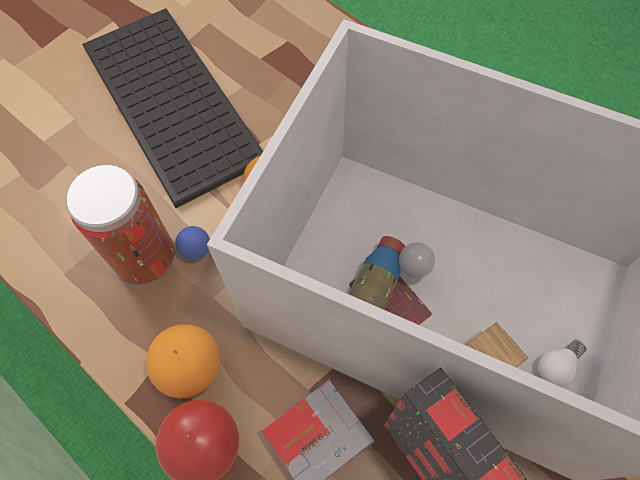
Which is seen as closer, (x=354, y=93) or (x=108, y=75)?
(x=354, y=93)

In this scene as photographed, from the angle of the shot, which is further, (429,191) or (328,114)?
(429,191)

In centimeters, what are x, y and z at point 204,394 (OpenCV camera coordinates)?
(-12.3, 16.5, 62.4)

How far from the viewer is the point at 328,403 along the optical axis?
1.936 feet

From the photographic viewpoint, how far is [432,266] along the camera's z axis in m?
0.632

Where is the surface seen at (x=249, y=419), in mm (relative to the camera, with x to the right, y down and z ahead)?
(-74, 188, 612)

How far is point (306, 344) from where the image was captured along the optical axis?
593 mm

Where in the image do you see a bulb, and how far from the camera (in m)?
[561, 363], 0.594 m

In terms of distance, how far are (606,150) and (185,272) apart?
0.462 meters

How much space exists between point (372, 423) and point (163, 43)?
0.576 m

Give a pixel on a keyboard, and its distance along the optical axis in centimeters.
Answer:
(173,106), 76.5 centimeters

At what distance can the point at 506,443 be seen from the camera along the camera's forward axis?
0.576 m

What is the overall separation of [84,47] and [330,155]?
40.3 cm

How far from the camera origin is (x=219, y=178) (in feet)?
2.367

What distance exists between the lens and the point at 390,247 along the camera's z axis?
2.135 ft

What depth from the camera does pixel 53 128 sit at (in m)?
0.773

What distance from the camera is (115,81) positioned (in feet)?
2.572

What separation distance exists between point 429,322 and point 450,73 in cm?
27.0
